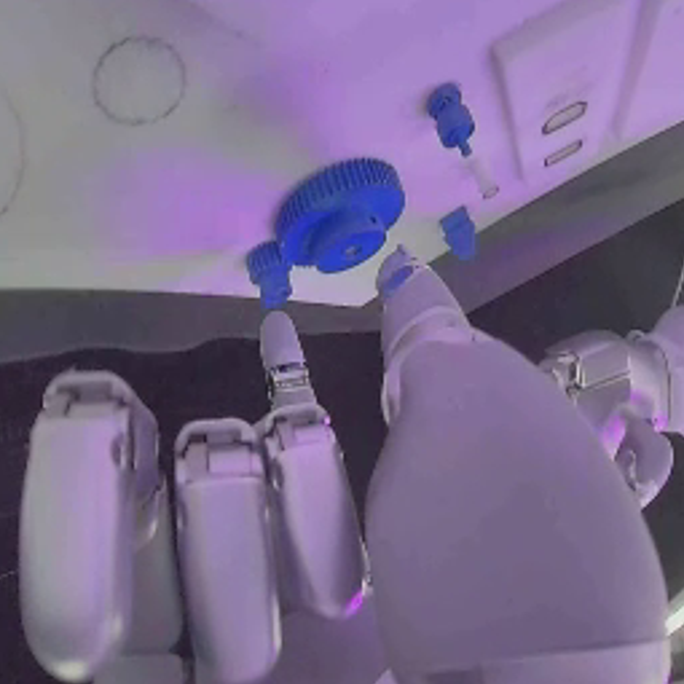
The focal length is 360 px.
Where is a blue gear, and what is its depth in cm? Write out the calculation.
Location: (339, 215)
Opposite edges: (282, 246), (399, 187)
Apparent size = √((399 - 282)² + (246 - 187)²) = 131 px
Physical size ≈ 5.4 cm
Distance from the camera = focal length · physical size / apparent size = 360 · 5.4 / 131 = 14.8 cm
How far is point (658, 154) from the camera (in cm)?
23.8
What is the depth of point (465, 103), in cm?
12.6
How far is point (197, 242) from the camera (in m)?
0.14
